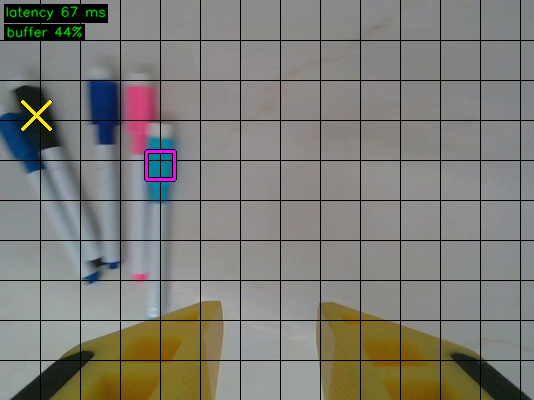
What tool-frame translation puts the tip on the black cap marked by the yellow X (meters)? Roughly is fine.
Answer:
left by 0.13, up by 0.03 and forward by 0.11
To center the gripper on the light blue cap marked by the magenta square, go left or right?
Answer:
left
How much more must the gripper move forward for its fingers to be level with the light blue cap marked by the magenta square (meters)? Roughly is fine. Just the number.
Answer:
0.09
